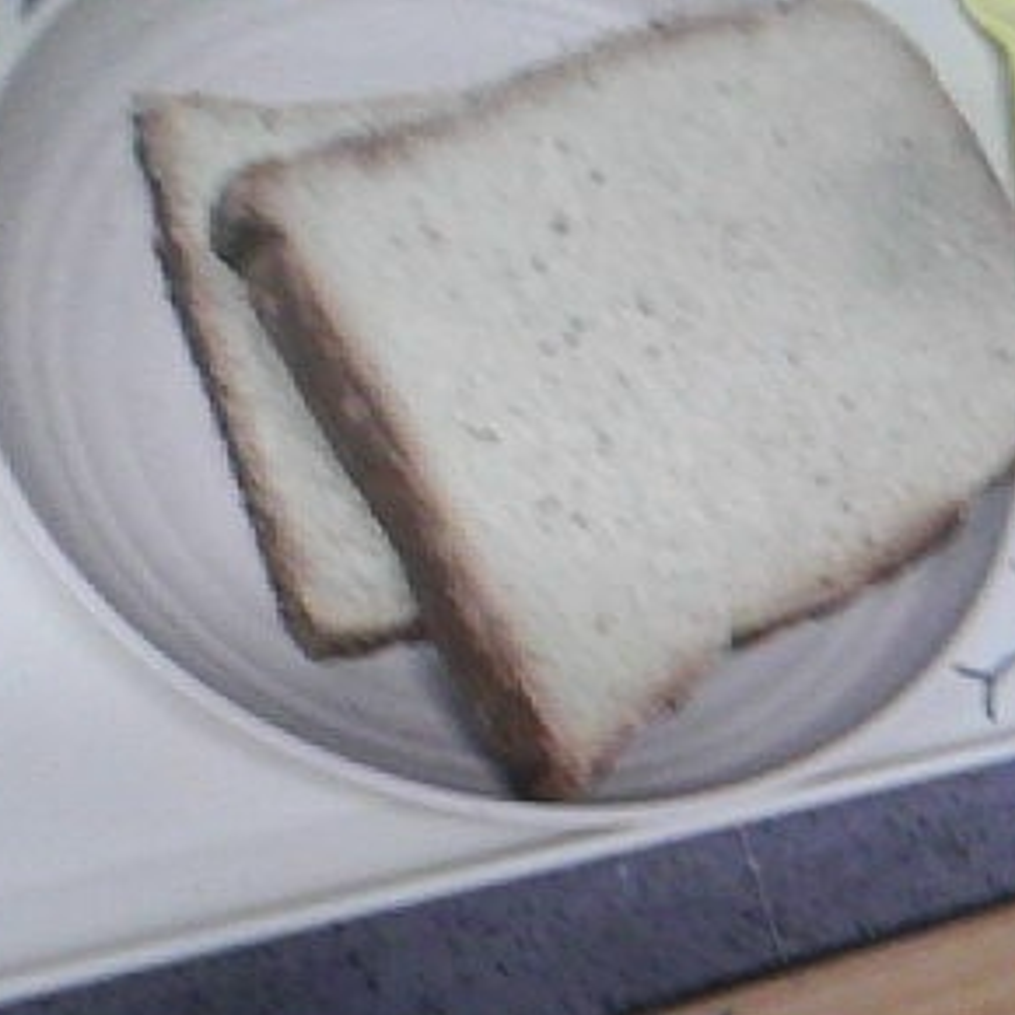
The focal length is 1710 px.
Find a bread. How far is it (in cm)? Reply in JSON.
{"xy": [656, 330], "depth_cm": 28.8}
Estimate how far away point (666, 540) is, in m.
0.284
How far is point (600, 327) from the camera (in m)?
0.284
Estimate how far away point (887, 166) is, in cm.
31.7
